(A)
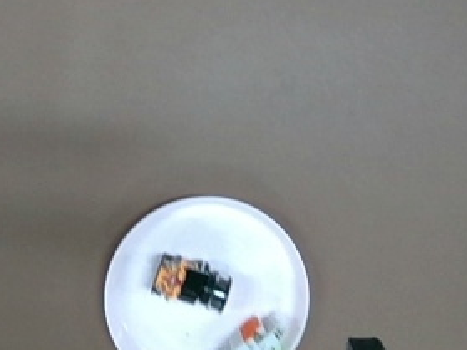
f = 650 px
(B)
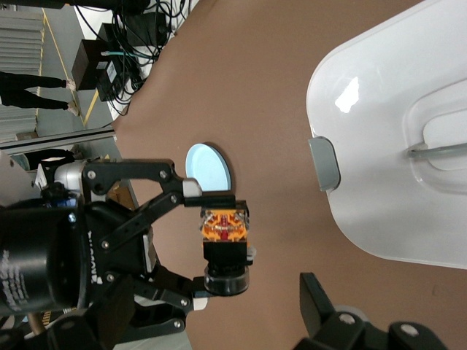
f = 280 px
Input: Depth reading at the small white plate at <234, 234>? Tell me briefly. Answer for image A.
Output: Approximately 0.603m.
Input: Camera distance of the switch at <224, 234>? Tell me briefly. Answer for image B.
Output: Depth: 0.202m.
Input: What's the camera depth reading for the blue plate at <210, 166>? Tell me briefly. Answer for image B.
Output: Close to 0.766m.
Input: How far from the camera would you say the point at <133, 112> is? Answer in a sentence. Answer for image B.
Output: It's 1.050m away.
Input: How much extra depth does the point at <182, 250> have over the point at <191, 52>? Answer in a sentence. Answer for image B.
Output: I'd say 0.325m.
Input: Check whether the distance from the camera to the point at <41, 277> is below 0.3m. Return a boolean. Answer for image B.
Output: True
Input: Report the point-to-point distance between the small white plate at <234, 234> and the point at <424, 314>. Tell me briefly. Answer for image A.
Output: 0.196m or so.
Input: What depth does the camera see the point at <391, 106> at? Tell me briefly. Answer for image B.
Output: Around 0.269m.
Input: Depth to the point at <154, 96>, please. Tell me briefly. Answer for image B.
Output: 0.906m from the camera.
